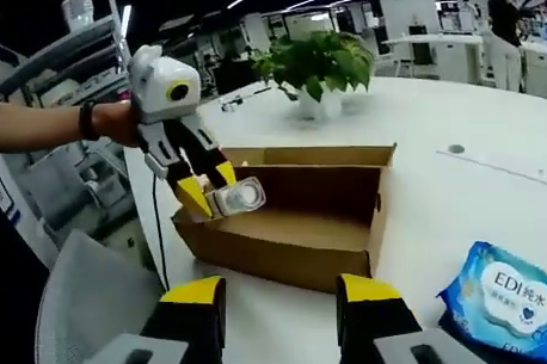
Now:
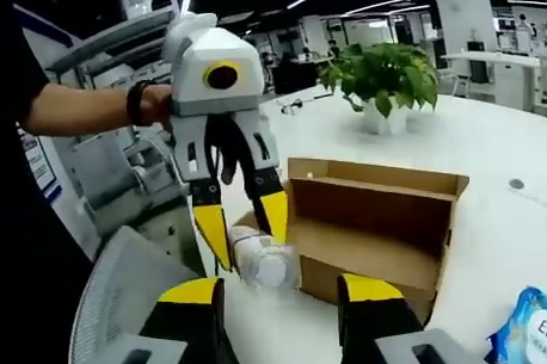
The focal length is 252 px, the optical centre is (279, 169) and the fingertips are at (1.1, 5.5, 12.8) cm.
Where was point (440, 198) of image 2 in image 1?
[369, 167]
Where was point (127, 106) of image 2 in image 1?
[79, 122]
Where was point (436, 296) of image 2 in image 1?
[371, 257]
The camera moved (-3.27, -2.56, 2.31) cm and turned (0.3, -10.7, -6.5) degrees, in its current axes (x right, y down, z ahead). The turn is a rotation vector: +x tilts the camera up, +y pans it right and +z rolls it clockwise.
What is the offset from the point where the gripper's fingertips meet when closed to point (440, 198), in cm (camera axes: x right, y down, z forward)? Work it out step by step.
Match in image 1: (369, 167)
Lens distortion: too large to triangulate
Depth ~ 29.4 cm
Right of the camera ~ 22.1 cm
Down from the camera ~ 4.1 cm
Offset = (right, down, depth) - fingertips = (22.1, 4.1, 29.4) - (1.1, 5.5, 12.8) = (21.0, -1.4, 16.6) cm
Would the fingertips close on that exact spot? no
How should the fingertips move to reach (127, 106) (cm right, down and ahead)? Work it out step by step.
Match in image 1: (79, 122)
Lens distortion: too large to triangulate
Depth ~ 25.2 cm
Right of the camera ~ -17.9 cm
Down from the camera ~ -7.4 cm
Offset = (right, down, depth) - fingertips = (-17.9, -7.4, 25.2) - (1.1, 5.5, 12.8) = (-19.0, -12.9, 12.4) cm
Would the fingertips close on that exact spot? no
